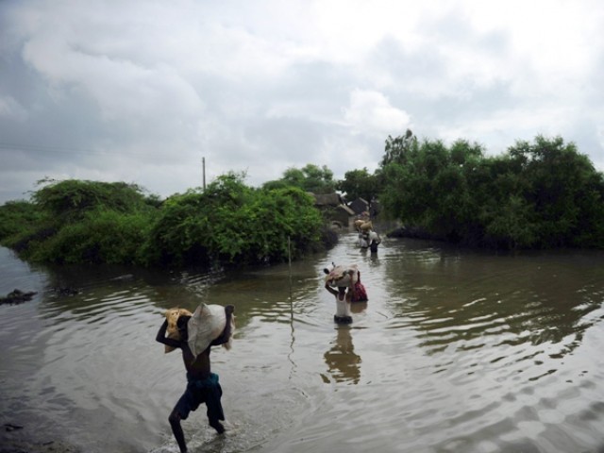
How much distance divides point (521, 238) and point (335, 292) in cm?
1588

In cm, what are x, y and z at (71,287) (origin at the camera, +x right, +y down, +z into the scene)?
(-830, 219, 1681)

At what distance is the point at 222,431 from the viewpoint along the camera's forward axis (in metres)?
5.43

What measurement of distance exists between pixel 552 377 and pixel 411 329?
306 cm

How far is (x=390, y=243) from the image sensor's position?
28625 mm

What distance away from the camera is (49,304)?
13.8m

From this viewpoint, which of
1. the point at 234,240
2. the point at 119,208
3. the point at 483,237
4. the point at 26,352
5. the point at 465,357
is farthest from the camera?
the point at 119,208

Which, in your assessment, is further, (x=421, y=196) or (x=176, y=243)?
(x=421, y=196)

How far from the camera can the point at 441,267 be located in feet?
57.9

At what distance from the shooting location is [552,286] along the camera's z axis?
1302 centimetres

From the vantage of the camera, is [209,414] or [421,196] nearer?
[209,414]

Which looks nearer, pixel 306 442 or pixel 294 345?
pixel 306 442

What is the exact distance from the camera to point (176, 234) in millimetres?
19875

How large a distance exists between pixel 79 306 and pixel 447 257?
15.1 meters

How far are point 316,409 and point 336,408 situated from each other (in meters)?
0.25

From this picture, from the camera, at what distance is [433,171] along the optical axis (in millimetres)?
25641

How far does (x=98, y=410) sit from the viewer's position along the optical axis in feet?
21.0

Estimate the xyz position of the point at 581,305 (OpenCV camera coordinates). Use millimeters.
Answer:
(6318, 1779, 10555)

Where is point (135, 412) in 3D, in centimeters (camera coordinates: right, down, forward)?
(-222, 249, 623)

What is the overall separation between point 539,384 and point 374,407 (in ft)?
7.40

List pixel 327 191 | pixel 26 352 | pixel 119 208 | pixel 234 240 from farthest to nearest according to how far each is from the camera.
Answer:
pixel 327 191 > pixel 119 208 > pixel 234 240 > pixel 26 352

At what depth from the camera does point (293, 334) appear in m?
9.41

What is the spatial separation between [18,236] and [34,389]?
33029 mm
